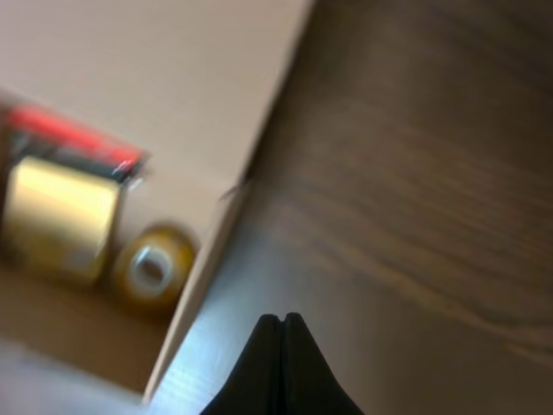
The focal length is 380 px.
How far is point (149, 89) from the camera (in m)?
0.187
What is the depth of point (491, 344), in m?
0.305
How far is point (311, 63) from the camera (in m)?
0.279
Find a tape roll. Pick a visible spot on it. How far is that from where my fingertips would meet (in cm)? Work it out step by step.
Where the fingertips would meet: at (274, 343), depth ~ 9.5 cm
Tape roll: at (154, 261), depth ~ 29.0 cm
Ahead = object depth - fingertip depth = 29.0 - 9.5 = 19.5 cm
Right of the fingertips ~ -9.3 cm
Down from the fingertips ~ 0.8 cm
Total distance = sqrt(ahead**2 + right**2 + down**2) = sqrt(19.5**2 + (-9.3)**2 + 0.8**2) = 21.6 cm
